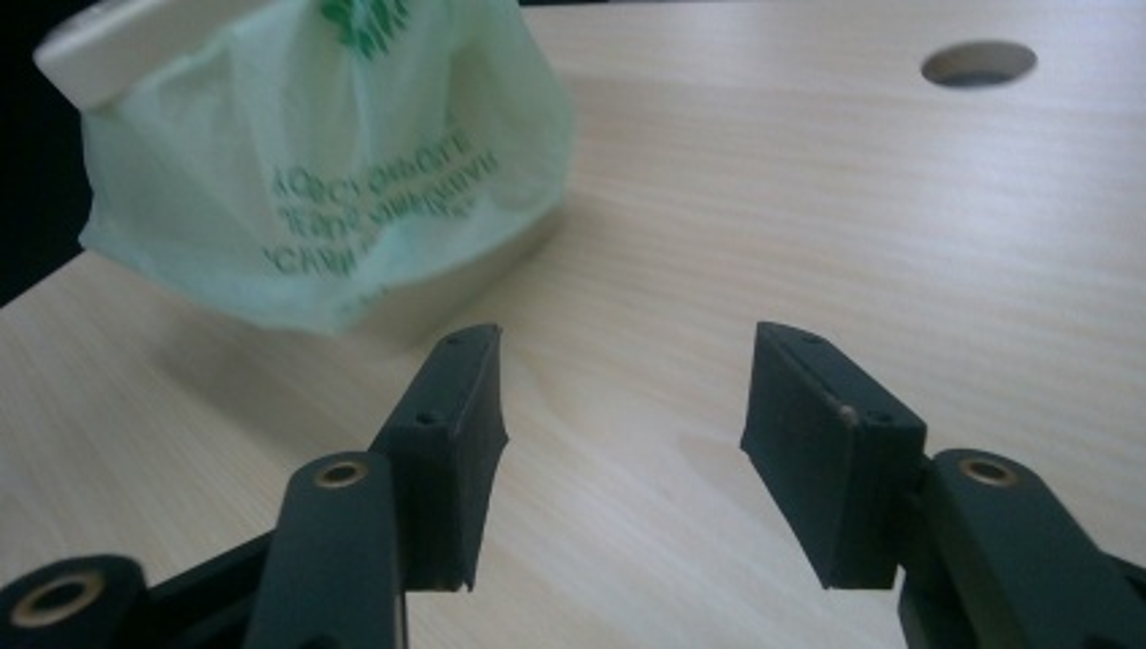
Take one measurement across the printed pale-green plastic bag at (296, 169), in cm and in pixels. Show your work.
Physical size: about 19.0 cm
Edge pixels: (123, 261), (534, 44)
Size in pixels = sqrt((534 - 123)^2 + (261 - 44)^2) = 465 px
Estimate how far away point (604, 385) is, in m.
0.233
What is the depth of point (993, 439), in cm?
17.6
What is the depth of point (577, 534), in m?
0.195
